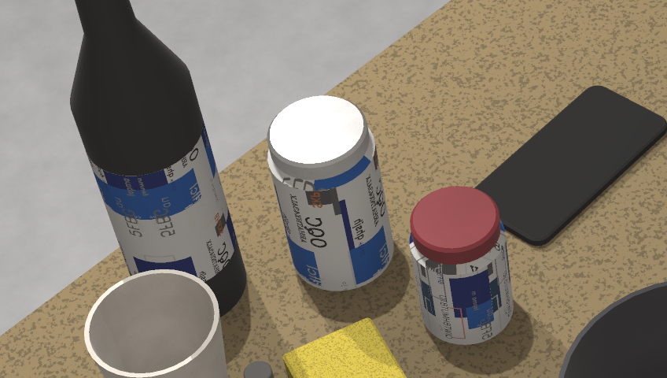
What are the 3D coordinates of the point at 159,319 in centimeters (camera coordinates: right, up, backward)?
(-10.9, -8.1, -108.6)

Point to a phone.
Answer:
(570, 163)

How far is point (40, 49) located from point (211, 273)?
1384 millimetres

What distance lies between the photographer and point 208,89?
92.74 inches

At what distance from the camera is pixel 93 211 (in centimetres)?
222.9

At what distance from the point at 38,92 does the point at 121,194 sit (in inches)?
53.31

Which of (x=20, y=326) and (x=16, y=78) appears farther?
(x=16, y=78)

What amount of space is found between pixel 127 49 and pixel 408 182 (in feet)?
0.94

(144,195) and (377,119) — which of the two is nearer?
(144,195)

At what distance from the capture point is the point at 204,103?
233.7 centimetres

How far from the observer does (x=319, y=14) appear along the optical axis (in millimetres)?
2427

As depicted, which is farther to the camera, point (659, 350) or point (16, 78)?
point (16, 78)

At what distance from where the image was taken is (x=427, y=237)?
1.07 metres

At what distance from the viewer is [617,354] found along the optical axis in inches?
41.08

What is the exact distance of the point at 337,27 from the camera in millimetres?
2404

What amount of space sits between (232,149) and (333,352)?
1180mm

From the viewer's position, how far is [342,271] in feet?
3.79

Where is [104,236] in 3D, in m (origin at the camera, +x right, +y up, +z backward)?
(-0.289, -0.060, -2.196)
